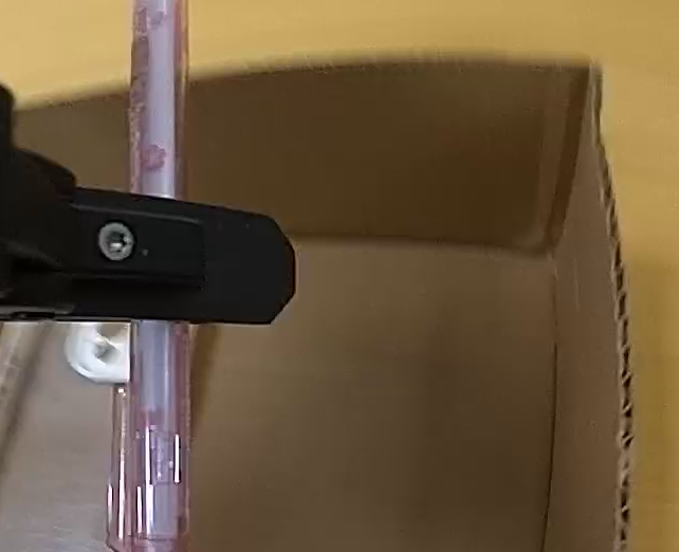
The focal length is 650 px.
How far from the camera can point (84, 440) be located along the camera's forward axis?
20.1cm

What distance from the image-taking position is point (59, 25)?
413 millimetres

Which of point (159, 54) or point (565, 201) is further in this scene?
point (565, 201)

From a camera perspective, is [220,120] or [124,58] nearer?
[220,120]

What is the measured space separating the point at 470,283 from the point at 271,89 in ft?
0.305

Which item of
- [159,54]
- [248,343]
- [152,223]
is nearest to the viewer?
[152,223]

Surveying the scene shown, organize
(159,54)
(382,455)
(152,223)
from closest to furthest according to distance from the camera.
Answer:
(152,223) < (159,54) < (382,455)

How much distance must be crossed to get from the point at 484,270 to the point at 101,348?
0.140 meters

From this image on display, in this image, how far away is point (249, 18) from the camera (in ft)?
1.204

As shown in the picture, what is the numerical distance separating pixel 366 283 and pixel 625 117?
0.164m

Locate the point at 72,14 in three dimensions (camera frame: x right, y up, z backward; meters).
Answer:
(-0.176, 0.201, -0.420)

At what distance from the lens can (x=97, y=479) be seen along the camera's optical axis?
192mm

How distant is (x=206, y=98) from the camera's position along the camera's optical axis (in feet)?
0.639

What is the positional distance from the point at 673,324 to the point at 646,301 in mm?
13

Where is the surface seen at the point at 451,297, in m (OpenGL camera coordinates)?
(0.038, -0.006, -0.223)

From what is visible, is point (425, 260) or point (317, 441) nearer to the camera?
point (317, 441)

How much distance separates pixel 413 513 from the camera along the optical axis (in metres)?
0.180

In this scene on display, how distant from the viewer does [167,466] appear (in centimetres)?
9.9

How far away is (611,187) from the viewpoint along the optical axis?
0.478 ft

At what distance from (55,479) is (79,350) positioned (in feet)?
0.165

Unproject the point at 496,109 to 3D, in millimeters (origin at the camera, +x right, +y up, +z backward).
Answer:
(47, 49, -182)

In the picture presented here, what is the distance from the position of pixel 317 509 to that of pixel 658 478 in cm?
11.3

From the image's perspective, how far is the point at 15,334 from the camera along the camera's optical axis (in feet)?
0.738
